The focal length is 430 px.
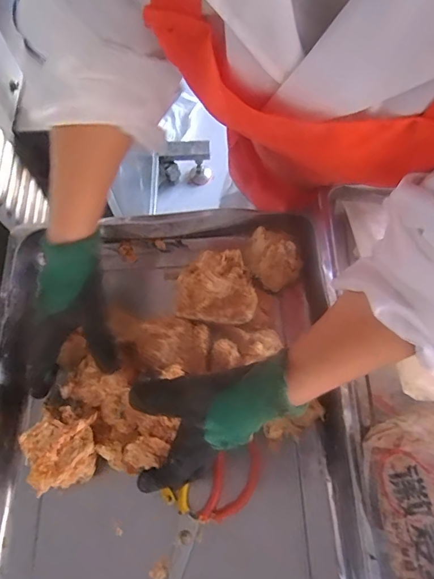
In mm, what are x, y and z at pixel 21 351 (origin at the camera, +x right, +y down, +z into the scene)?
(-227, 72, 500)

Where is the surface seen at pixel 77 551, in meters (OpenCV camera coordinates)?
(-0.147, 0.277, 0.454)

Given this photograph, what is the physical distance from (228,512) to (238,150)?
52.8cm

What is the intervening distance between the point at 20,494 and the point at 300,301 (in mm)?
381

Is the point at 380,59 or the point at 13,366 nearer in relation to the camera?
the point at 380,59

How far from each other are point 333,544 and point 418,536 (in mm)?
85

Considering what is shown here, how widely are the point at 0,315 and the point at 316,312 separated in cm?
37.2

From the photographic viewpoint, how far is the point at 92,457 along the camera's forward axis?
0.44 metres

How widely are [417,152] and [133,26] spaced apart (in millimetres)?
221

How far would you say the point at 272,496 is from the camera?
0.46 metres

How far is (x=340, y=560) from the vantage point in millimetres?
422

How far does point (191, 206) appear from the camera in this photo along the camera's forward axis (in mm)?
1574

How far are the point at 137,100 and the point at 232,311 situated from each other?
240 millimetres

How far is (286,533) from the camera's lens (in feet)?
1.47

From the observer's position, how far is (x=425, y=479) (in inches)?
14.99

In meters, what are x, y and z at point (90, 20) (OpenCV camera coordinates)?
(-0.090, -0.192, 0.306)

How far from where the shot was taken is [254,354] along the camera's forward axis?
1.544 feet

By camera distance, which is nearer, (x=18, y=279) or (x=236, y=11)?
(x=236, y=11)

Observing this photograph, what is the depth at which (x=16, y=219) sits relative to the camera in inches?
25.44

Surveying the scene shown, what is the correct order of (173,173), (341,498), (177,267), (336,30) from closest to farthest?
(336,30), (341,498), (177,267), (173,173)

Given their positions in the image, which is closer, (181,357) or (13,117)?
(181,357)

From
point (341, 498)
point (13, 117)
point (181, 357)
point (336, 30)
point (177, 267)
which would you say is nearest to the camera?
point (336, 30)

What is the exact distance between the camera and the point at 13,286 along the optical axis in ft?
1.71
